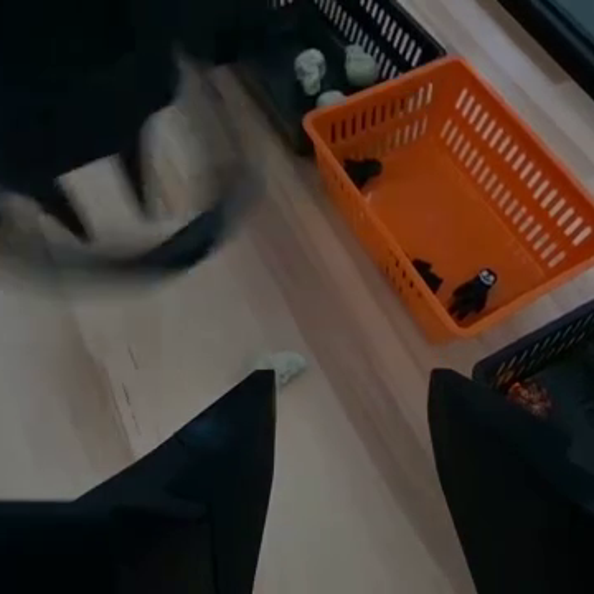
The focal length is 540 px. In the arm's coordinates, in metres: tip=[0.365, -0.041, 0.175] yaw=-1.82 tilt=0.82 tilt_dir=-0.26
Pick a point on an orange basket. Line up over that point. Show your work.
Orange basket: pixel (476, 205)
Where the gripper would land: (313, 497)
Error right in the picture ≈ 0.108 m
Error up in the picture ≈ 0.180 m
Picture right, in the arm's axes = (cos(yaw), sin(yaw)) = (cos(-1.82), sin(-1.82)) = (-0.247, -0.969)
Picture up, in the arm's axes = (-sin(yaw), cos(yaw)) = (0.969, -0.247)
Move = error right × picture right + error up × picture up = 0.108 × (-0.247, -0.969) + 0.180 × (0.969, -0.247) = (0.148, -0.149) m
Goal = tip + move = (0.365, -0.041) + (0.148, -0.149) = (0.513, -0.190) m
Distance to move = √(0.148² + (-0.149)²) = 0.210 m
Lined up before the move (within 0.02 m)? 0.210 ≥ 0.02, so no
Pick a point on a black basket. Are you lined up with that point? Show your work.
Black basket: pixel (390, 38)
Where the gripper would land: (313, 497)
Error right in the picture ≈ 0.054 m
Error up in the picture ≈ 0.290 m
Picture right, in the arm's axes = (cos(yaw), sin(yaw)) = (cos(-1.82), sin(-1.82)) = (-0.247, -0.969)
Picture up, in the arm's axes = (-sin(yaw), cos(yaw)) = (0.969, -0.247)
Move = error right × picture right + error up × picture up = 0.054 × (-0.247, -0.969) + 0.290 × (0.969, -0.247) = (0.268, -0.124) m
Goal = tip + move = (0.365, -0.041) + (0.268, -0.124) = (0.633, -0.165) m
Distance to move = √(0.268² + (-0.124)²) = 0.295 m
Lined up (within 0.02 m)? 0.295 ≥ 0.02, so no
